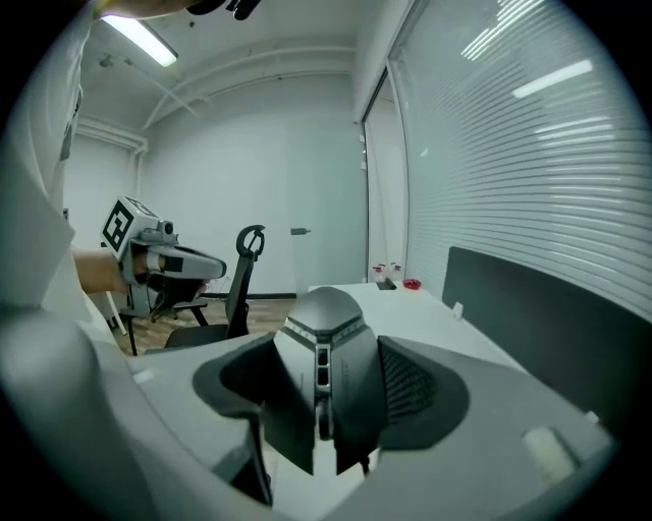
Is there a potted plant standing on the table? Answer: No, there is no potted plant on the table.
Is the spot @ <324, 335> or is point <223, 228> the farther one from the camera? Use a full sentence. Answer: Of the spot @ <324, 335> and point <223, 228>, the one sitting further away is point <223, 228>.
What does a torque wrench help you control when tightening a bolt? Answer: How much turning force is applied
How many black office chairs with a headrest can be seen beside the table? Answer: There is one black office chair with a headrest.
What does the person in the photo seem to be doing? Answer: They seem to be using hand-held grippers at a white table in an office.
Compute the depth of point <331, 177> in camera coordinates. Tell me briefly. Answer: Along the camera's viewing axis, point <331, 177> is 1.65m out.
